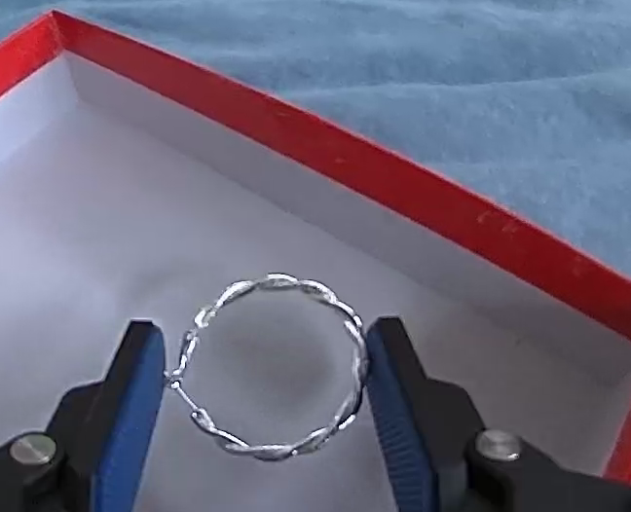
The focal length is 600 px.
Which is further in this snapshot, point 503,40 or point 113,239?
point 503,40

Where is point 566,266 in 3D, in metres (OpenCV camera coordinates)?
(0.053, 0.003, 0.119)

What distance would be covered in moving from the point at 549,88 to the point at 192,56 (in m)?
0.129

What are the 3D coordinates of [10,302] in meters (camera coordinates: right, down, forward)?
(-0.082, 0.014, 0.147)

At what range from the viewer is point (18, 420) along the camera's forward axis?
0.127 meters

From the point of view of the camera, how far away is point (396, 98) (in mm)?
189

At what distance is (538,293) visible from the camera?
0.125 meters

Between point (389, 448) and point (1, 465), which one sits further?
point (389, 448)

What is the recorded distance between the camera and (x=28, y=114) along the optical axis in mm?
179

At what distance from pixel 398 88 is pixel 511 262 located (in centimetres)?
8.8

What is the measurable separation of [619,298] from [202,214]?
108 millimetres

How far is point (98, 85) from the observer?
176mm

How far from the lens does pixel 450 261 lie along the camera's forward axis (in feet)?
0.447

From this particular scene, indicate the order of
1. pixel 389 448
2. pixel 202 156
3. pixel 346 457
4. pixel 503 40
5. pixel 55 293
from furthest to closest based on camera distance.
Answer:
pixel 503 40
pixel 202 156
pixel 55 293
pixel 346 457
pixel 389 448

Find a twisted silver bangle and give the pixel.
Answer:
[274, 285]

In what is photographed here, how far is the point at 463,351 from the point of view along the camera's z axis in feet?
0.432

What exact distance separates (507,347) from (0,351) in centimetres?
12.4

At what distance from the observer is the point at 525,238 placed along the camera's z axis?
4.79 inches
